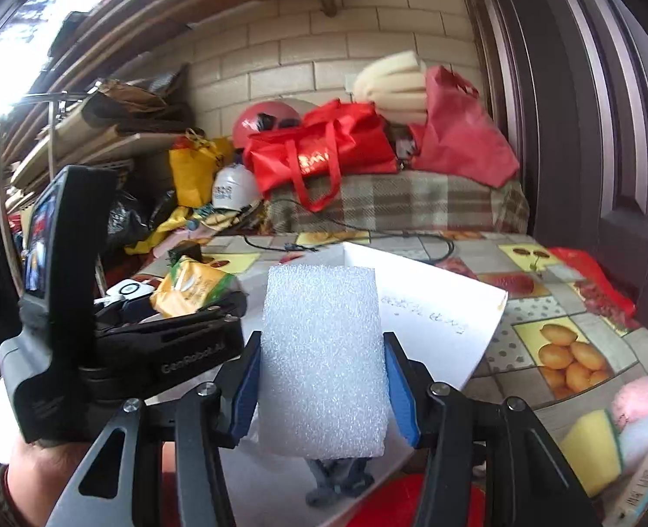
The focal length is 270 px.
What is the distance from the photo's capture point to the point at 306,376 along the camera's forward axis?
10.0cm

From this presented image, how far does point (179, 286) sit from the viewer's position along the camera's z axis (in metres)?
0.182

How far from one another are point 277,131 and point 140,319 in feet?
2.126

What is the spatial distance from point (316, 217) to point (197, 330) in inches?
24.21

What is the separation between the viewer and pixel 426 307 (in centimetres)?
29.4

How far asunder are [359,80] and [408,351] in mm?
743

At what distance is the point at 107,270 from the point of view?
2.644 ft

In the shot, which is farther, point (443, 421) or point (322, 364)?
point (322, 364)

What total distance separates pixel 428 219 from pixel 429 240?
155 mm

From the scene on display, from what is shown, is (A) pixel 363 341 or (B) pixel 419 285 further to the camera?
(B) pixel 419 285

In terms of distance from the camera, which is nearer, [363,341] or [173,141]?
[363,341]

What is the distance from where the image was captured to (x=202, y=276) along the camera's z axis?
183mm

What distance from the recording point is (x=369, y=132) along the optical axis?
63.1 centimetres

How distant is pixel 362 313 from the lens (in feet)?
0.377

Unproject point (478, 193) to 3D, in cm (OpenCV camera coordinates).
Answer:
(39.1, -17.9, 57.8)

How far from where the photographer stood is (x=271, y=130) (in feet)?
2.433

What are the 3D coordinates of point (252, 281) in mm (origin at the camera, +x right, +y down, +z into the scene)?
(-86, 22, 316)
